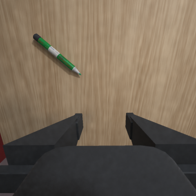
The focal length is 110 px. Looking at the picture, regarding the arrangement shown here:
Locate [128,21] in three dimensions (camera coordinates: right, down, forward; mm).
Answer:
(48, -119, 174)

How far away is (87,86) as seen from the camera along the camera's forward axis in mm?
211

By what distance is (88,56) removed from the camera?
0.639ft

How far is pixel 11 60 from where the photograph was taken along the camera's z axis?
20.8 cm

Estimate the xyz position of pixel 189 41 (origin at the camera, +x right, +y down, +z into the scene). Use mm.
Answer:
(148, -90, 175)

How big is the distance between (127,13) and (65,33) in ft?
0.341

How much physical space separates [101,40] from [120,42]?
1.28 inches

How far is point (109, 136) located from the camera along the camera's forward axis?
0.242 meters

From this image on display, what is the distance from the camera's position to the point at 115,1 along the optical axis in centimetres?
16.7

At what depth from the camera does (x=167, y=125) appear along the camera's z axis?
0.223m

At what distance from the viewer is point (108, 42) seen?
186mm

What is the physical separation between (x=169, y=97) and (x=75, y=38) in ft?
0.651

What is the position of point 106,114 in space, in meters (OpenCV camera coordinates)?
(0.018, 0.033, 0.226)

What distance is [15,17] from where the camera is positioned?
0.185 meters

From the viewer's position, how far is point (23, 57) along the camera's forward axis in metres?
0.205

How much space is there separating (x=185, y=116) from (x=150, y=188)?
23.9 cm

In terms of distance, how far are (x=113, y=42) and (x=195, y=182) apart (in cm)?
18.9
